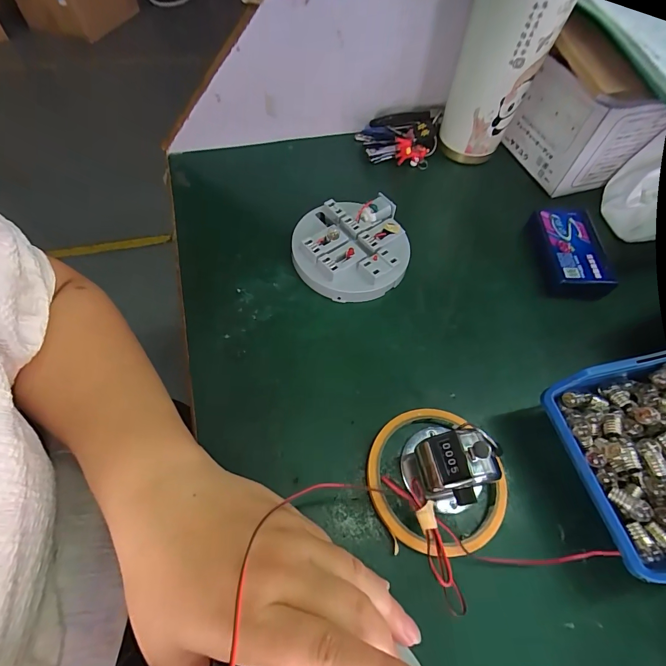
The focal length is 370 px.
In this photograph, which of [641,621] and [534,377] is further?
[534,377]

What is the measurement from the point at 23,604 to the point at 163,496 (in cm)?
9.0

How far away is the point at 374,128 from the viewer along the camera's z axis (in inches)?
16.01

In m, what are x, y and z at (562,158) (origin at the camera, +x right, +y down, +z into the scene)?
(0.232, -0.176, 0.375)

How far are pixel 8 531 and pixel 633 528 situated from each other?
12.36 inches

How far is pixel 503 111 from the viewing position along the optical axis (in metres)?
0.365

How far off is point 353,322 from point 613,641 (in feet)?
0.817

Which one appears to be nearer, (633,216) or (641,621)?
(641,621)

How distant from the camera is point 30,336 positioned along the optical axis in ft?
0.756

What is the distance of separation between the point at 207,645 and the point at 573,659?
0.645 feet

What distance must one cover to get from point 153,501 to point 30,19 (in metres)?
2.569

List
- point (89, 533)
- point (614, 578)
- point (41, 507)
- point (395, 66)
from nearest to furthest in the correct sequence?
point (41, 507)
point (614, 578)
point (89, 533)
point (395, 66)

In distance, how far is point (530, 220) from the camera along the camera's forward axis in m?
0.368

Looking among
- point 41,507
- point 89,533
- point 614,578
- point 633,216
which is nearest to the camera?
point 41,507

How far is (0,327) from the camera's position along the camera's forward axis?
202 mm

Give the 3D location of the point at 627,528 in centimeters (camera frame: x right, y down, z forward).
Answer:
(15.9, 10.5, 19.9)

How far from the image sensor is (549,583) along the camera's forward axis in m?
0.222

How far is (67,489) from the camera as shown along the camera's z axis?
29.1 centimetres

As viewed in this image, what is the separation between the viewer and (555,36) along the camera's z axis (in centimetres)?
31.5

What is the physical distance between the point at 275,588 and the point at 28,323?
0.213m

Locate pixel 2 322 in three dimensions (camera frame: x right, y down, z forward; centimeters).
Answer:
(-18.0, -0.6, 20.2)

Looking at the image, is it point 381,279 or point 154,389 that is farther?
point 381,279

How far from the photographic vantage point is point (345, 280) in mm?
308
